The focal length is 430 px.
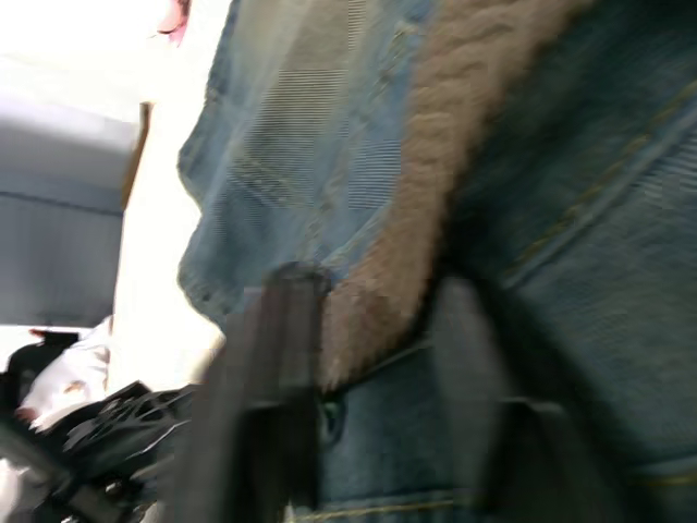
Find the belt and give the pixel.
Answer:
(435,185)

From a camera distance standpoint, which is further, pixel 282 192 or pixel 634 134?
pixel 282 192

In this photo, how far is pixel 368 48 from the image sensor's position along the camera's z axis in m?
0.13

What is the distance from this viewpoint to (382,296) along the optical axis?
0.09m

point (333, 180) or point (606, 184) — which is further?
point (333, 180)

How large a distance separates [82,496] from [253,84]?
0.21 metres

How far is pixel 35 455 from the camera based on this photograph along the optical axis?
14.8 cm

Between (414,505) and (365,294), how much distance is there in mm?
48

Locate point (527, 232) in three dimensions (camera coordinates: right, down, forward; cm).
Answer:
(3.5, -0.4, 8.2)

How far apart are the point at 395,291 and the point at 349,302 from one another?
14mm

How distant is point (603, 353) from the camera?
0.07 meters

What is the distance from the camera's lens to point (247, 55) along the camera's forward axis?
26.8cm

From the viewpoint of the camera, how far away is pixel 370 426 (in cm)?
10.6

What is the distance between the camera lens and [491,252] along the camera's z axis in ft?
0.28

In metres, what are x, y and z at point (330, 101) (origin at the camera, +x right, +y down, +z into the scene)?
(-0.006, -0.053, 0.151)

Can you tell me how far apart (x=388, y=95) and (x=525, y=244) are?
0.07 metres

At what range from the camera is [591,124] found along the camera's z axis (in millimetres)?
75

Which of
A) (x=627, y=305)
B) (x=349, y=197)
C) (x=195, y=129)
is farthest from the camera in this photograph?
(x=195, y=129)
